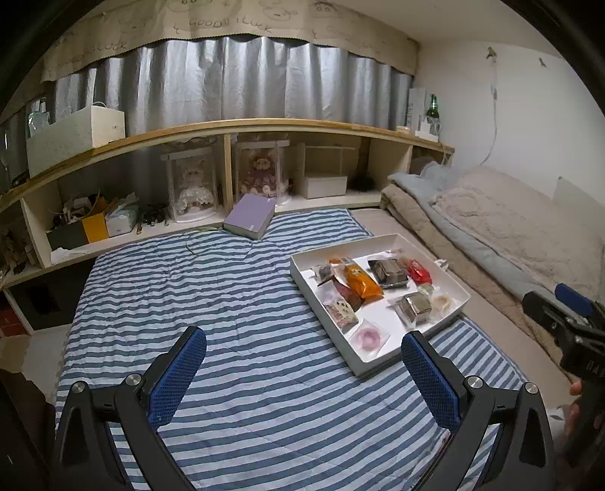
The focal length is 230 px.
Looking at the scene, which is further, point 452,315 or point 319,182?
point 319,182

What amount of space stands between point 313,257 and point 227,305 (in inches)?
8.41

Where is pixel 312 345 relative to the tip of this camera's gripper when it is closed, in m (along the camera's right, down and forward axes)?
(0.015, 0.099, 0.258)

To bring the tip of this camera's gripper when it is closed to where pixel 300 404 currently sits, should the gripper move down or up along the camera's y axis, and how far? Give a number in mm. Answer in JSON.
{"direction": "down", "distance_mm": 157}

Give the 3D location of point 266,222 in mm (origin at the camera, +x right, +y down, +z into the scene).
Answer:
(-99, -112, 652)

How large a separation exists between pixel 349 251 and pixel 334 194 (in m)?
0.37

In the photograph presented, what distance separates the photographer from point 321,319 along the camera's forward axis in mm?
421

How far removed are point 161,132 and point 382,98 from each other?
977 millimetres

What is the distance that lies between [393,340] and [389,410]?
141mm

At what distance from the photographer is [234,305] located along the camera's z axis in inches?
17.20

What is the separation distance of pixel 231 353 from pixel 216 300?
0.12 m

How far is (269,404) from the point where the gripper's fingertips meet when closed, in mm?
231

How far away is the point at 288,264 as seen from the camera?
0.55m

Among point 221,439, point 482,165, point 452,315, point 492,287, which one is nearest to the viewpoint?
point 221,439

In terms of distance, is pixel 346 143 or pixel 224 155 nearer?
pixel 224 155

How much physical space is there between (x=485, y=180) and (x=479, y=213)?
17.9 centimetres

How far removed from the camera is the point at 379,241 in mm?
618

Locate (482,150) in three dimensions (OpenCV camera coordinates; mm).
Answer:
(786, -500, 771)

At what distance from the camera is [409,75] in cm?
90.7

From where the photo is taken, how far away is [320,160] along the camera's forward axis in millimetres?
843

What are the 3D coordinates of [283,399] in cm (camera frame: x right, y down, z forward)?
(-2.7, 18.7, 30.3)

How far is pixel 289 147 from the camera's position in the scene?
2.581 feet

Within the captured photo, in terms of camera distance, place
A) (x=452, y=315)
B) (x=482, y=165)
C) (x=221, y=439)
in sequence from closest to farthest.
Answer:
(x=221, y=439)
(x=452, y=315)
(x=482, y=165)

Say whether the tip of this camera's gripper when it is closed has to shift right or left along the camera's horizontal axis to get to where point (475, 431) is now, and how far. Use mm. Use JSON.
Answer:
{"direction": "right", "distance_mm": 50}

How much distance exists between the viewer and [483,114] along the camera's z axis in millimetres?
694

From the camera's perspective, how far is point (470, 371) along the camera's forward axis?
0.32 meters
